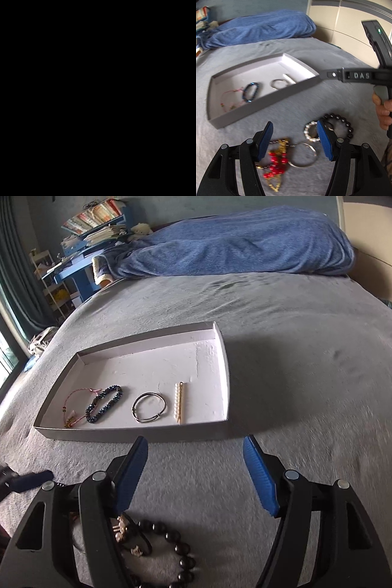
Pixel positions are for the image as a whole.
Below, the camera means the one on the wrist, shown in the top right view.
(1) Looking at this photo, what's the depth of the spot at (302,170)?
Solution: 11.2 centimeters.
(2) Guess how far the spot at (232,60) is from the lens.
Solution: 36.3 centimeters.
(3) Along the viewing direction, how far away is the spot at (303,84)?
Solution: 22.8 centimeters.
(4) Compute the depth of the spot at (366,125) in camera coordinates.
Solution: 17.4 centimeters.
